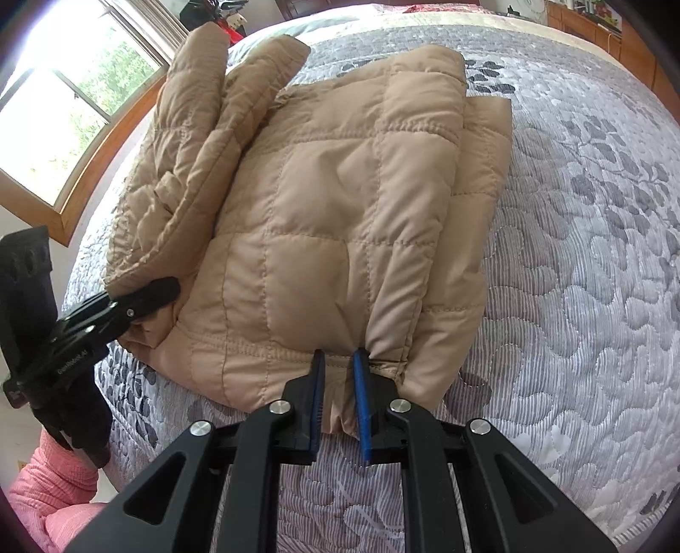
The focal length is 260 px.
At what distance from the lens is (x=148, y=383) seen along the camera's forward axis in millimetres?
182

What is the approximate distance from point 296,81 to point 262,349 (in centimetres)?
34.4

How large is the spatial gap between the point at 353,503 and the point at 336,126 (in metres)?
0.202

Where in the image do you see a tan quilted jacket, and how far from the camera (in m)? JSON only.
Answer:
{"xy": [340, 204], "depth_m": 0.115}

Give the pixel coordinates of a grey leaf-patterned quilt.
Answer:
[573, 255]

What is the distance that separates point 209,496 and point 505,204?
187 mm

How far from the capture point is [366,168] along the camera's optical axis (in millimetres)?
112

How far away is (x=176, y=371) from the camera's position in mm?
145

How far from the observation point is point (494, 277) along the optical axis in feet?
0.384

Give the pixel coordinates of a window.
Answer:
[63, 106]

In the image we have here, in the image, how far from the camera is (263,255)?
12.5cm

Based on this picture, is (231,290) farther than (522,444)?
Yes

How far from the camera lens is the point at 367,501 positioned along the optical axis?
0.341 feet

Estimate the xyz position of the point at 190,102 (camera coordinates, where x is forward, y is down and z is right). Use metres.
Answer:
(0.137, -0.145, -0.114)

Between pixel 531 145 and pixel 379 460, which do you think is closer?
pixel 379 460

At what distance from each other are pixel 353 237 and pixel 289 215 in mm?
34

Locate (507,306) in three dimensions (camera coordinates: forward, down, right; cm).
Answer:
(11.0, 0.7, 8.3)

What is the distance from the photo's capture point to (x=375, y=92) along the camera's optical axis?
118 millimetres

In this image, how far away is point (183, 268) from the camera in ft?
0.473

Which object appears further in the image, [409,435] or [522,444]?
[522,444]
